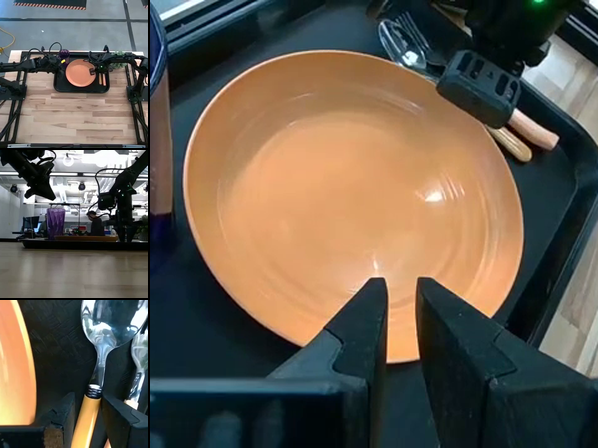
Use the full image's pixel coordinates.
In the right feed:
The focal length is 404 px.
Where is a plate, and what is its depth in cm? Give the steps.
Location: (339, 187)
Endpoints: (183, 171), (522, 235)
Span in pixels = √((522 − 183)² + (235 − 171)²) = 345 px
Actual span ≈ 24.6 cm
Depth = focal length × actual span ÷ span in pixels = 404 × 24.6 ÷ 345 = 28.8 cm
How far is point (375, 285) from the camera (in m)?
0.101
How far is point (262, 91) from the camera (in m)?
0.307
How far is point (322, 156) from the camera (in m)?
0.323
